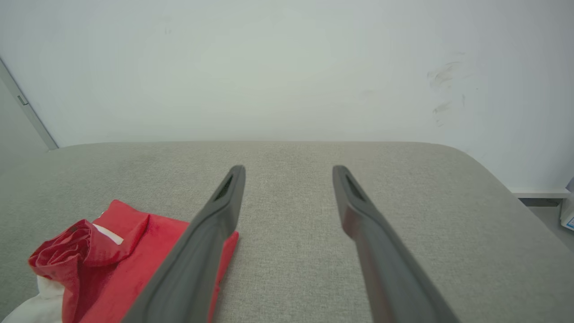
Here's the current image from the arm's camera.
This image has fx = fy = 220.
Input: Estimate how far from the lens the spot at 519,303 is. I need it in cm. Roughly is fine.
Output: Estimated at 20 centimeters.
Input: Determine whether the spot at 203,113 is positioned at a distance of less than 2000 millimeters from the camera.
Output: yes
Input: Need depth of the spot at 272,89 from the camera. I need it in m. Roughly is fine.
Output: It's about 0.64 meters away.
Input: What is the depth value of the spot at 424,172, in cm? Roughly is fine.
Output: About 39 centimeters.
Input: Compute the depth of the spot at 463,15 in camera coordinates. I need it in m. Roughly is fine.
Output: Its depth is about 0.50 meters.
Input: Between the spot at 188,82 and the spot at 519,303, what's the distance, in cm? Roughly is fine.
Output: About 80 centimeters apart.
